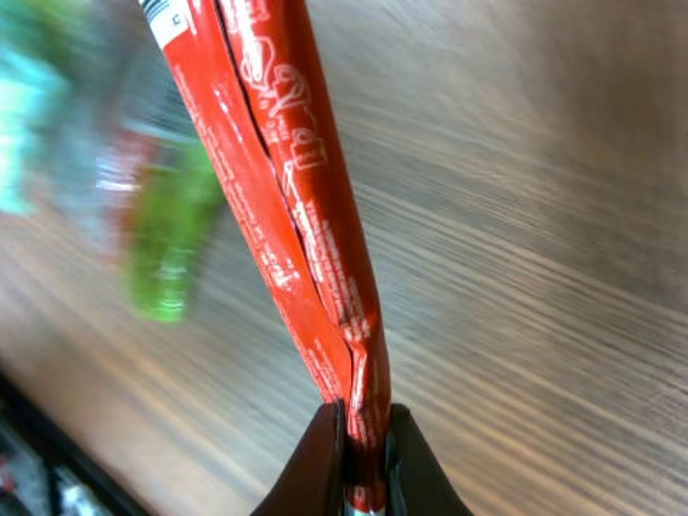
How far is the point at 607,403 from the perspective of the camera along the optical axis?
12.7 cm

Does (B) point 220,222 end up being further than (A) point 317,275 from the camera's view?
Yes

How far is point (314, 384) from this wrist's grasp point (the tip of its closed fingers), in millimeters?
102

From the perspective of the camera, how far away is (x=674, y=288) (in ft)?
0.363

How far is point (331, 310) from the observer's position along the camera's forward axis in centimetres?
7.8

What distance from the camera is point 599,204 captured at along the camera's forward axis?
116mm

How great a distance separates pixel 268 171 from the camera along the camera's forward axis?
0.073 m

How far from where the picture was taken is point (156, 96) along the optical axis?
0.613 feet

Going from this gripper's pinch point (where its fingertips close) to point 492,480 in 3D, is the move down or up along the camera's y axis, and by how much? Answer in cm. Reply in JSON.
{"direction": "down", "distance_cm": 4.2}

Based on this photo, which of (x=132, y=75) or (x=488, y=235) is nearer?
(x=488, y=235)

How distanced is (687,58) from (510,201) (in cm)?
5.1

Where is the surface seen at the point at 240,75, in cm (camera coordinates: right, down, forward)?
(-1.5, -2.6, 6.8)

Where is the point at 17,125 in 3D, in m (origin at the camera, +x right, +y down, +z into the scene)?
(-0.144, -0.059, 0.211)

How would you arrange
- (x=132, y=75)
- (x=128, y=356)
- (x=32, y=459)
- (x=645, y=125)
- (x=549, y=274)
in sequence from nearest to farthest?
(x=645, y=125) → (x=549, y=274) → (x=132, y=75) → (x=128, y=356) → (x=32, y=459)

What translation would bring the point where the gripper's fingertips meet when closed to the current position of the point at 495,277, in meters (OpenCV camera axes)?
(0.041, -0.029, 0.042)

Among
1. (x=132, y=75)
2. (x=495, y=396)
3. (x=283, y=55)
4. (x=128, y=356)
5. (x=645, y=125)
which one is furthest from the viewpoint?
(x=128, y=356)

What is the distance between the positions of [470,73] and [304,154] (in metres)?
0.078

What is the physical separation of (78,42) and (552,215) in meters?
0.209

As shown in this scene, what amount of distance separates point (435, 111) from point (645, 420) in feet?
0.343

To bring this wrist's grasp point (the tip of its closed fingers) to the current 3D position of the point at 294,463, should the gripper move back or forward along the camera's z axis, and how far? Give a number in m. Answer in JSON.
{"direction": "back", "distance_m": 0.027}

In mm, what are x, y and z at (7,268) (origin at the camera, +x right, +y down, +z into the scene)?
(-243, 8, 346)

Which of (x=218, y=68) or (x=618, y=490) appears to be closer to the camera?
(x=218, y=68)

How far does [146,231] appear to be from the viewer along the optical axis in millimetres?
202

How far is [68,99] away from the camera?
8.35 inches

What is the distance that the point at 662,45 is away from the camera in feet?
0.328

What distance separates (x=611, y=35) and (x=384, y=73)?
6.1 cm

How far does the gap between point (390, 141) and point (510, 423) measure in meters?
0.098
